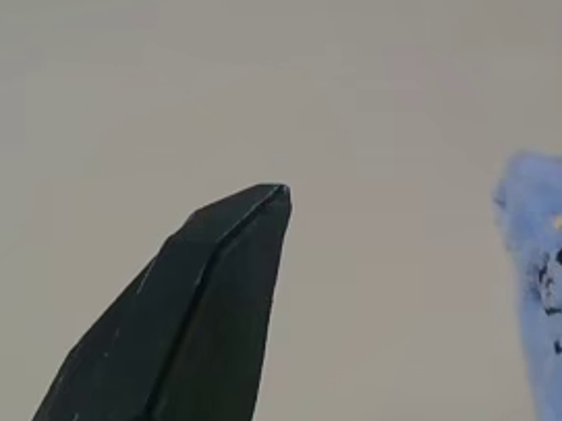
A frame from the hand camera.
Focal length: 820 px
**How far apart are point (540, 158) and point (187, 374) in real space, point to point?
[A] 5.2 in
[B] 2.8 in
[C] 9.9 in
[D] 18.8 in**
[C]

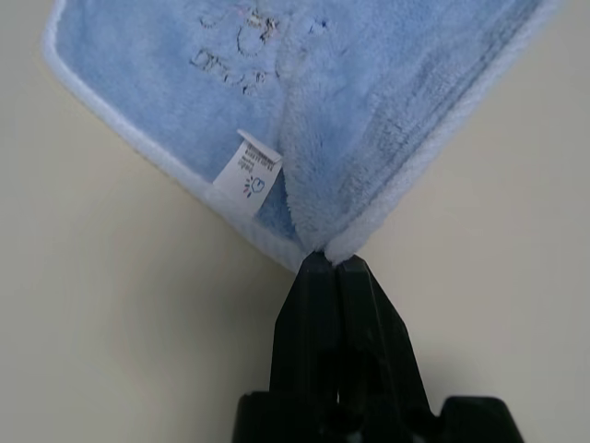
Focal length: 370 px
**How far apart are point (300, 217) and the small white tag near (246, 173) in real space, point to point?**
1.1 in

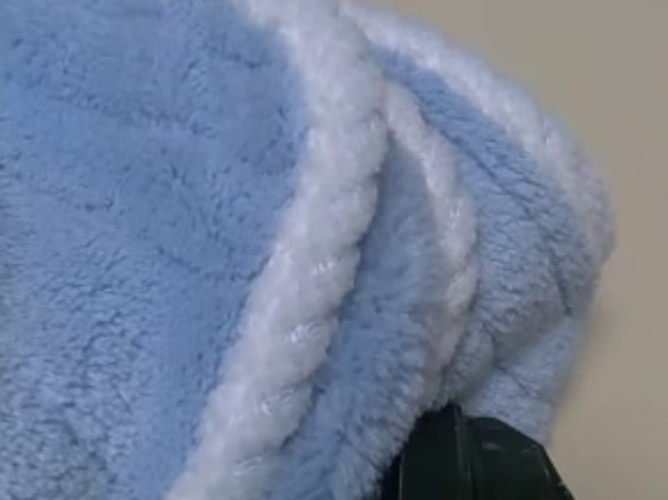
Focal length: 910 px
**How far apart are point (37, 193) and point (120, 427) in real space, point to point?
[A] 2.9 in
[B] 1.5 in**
[B]

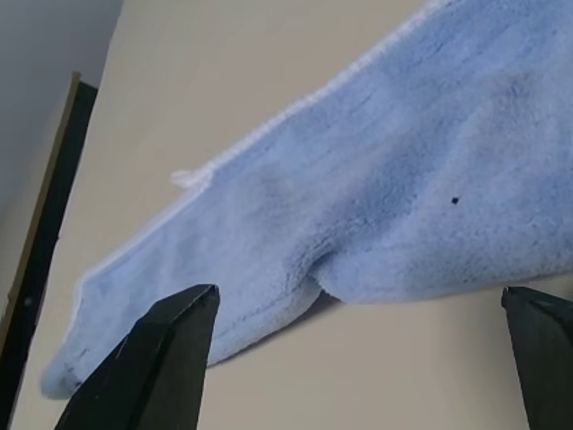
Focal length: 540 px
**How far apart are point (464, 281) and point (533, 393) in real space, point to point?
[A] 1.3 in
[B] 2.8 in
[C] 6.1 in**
[B]

